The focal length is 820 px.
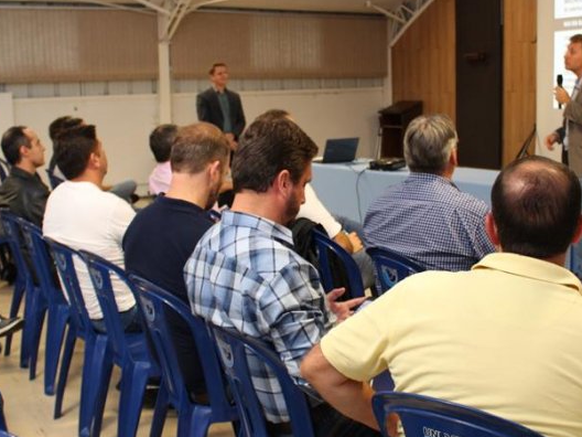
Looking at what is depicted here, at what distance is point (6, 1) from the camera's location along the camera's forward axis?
9.07m

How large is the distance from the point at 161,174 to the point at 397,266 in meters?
2.26

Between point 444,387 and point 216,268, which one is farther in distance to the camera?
point 216,268

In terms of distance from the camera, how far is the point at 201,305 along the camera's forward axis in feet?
6.99

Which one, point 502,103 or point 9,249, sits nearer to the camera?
point 9,249

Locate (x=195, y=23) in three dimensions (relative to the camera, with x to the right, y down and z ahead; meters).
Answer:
(-1.16, -2.39, 10.12)

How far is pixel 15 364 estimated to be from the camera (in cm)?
416

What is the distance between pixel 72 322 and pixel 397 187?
153cm

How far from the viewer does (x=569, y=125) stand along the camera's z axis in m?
5.13

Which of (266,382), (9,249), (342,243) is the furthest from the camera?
(9,249)

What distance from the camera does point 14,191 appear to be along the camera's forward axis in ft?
14.7

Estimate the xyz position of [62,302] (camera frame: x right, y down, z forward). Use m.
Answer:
(-1.01, 0.38, 3.70)

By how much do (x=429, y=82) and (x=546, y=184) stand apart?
32.1 feet

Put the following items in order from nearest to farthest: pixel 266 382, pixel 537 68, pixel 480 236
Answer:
1. pixel 266 382
2. pixel 480 236
3. pixel 537 68

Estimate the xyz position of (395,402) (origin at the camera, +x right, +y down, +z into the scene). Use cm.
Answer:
(18, 32, 140)

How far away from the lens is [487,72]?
32.3 feet

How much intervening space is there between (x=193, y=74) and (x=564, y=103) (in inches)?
239

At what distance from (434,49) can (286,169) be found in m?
9.15

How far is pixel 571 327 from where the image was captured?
1.31m

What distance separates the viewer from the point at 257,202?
2.13 m

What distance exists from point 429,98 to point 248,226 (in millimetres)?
9314

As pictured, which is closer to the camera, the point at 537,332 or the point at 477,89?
the point at 537,332

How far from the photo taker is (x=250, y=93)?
1070 cm
